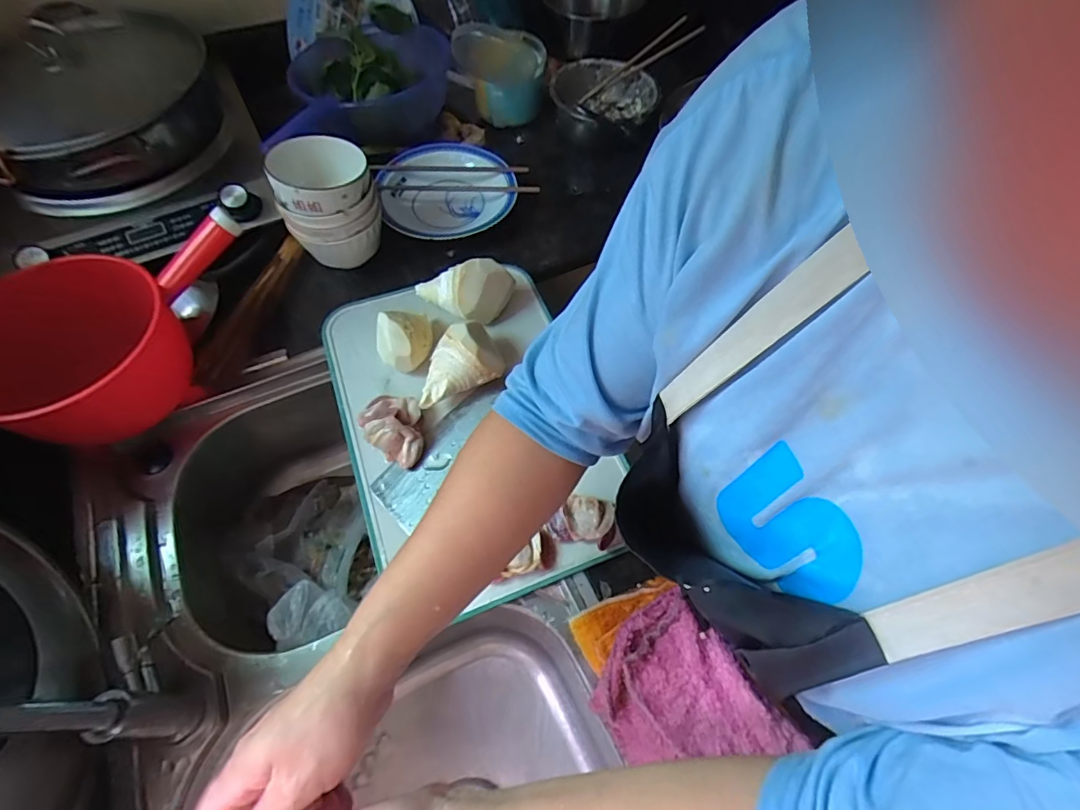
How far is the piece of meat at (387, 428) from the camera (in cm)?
53.9
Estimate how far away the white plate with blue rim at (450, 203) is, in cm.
72.8
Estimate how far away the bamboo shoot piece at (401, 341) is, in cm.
57.0
